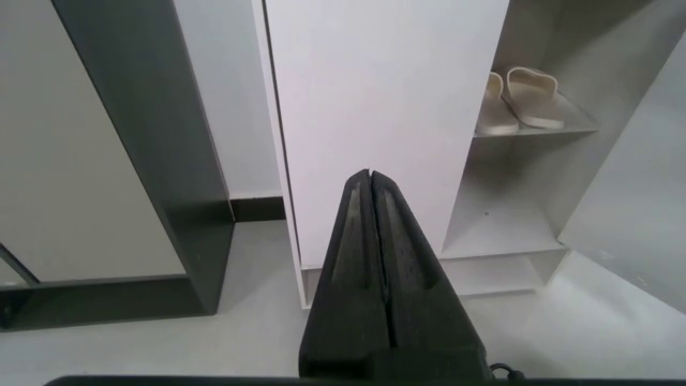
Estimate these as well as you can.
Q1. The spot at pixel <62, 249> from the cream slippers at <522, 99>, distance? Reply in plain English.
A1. Close to 28.5 inches.

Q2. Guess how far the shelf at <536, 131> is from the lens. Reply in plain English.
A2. The camera is 20.2 inches from the shelf at <536, 131>.

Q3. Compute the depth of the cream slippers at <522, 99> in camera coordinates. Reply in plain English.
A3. It's 21.4 inches away.

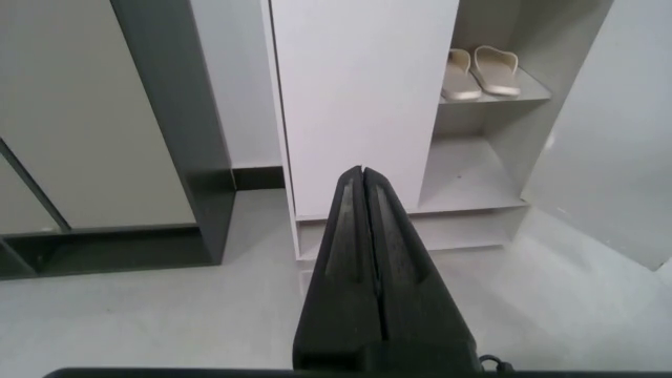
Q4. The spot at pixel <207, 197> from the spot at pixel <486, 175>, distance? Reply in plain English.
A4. Close to 22.9 inches.

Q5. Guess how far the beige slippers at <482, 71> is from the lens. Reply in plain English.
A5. The camera is 24.2 inches from the beige slippers at <482, 71>.

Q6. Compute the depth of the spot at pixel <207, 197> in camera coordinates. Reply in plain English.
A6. It's 26.8 inches away.

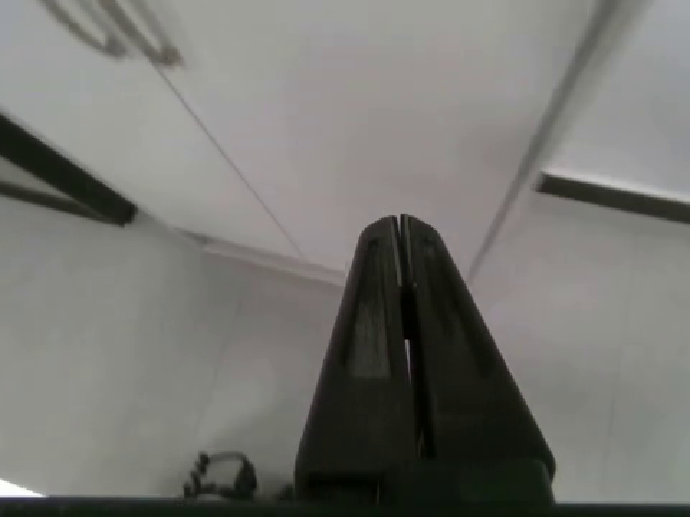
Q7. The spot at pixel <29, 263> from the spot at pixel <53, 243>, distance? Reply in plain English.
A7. Close to 2.9 inches.

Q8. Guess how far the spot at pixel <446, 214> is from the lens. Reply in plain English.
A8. The camera is 21.1 inches from the spot at pixel <446, 214>.

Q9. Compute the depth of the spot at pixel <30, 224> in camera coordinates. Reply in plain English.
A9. It's 46.4 inches away.

